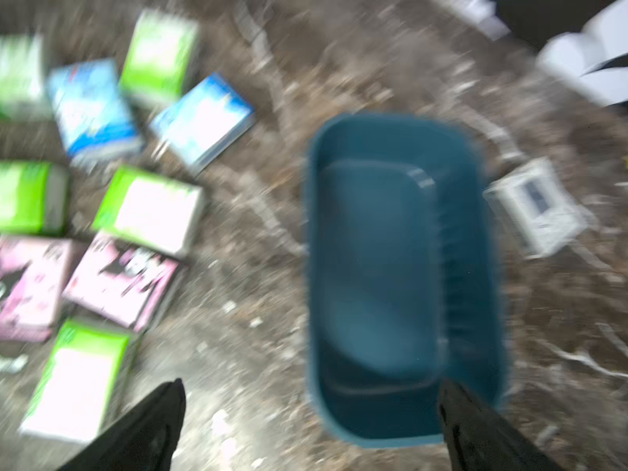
Which is the more faraway one, the surface at x=428, y=318 or the surface at x=50, y=389?
Answer:
the surface at x=428, y=318
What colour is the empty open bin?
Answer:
Dark teal blue
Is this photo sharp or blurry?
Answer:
The photo is blurry, with soft edges and no readable print.
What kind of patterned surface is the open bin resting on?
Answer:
A marbled, stone-look surface
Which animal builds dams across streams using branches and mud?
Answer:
The beaver builds dams from branches and mud.
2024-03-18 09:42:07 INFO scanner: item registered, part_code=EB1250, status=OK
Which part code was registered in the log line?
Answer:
The registered part code was EB1250.
